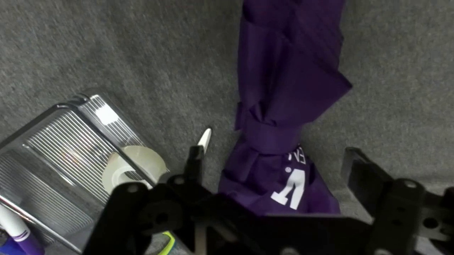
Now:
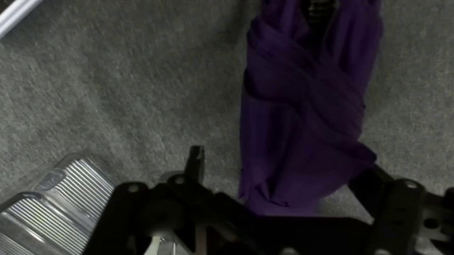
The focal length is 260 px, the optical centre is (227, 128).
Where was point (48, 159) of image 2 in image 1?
[68, 95]
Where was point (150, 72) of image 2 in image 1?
[160, 13]
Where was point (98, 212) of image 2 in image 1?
[111, 147]
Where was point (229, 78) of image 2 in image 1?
[227, 20]
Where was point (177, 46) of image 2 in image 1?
out of view
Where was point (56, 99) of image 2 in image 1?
[77, 37]
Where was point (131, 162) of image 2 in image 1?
[141, 99]
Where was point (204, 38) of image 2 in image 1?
out of view
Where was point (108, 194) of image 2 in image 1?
[120, 130]
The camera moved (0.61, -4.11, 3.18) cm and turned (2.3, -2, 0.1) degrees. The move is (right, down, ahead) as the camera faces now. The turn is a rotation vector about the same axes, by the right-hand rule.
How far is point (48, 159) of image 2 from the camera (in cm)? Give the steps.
Match in image 1: (68, 95)
Lens distortion: small
Corrected for the turn = (68, 95) rotated by (-2.3, 2, -0.1) degrees = (81, 106)
Parallax in y = 106 − 159 = -53 px
Pixels from centre = 106 − 128 = -22 px
Depth = (focal length × move down − pixels from centre × move ahead) / parallax = (260 × (-4.11) − (-22) × 3.18) / (-53) = (-1068.6 − (-69.96)) / (-53) = -998.64 / (-53) = 18.8 cm
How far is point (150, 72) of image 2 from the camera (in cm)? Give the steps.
Match in image 1: (160, 13)
Lens distortion: small
Corrected for the turn = (160, 13) rotated by (-2.3, 2, -0.1) degrees = (170, 26)
Parallax in y = 26 − 72 = -46 px
Pixels from centre = 26 − 128 = -102 px
Depth = (focal length × move down − pixels from centre × move ahead) / parallax = (260 × (-4.11) − (-102) × 3.18) / (-46) = (-1068.6 − (-324.36)) / (-46) = -744.24 / (-46) = 16.2 cm
